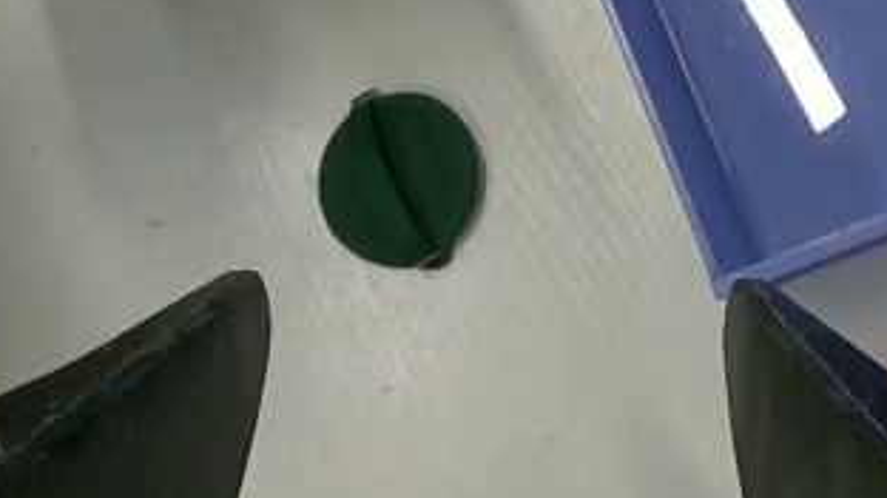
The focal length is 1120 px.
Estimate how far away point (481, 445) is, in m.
0.325
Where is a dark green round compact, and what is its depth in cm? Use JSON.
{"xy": [405, 166], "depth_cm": 33.9}
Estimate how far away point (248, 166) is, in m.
0.361
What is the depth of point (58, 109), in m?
0.388
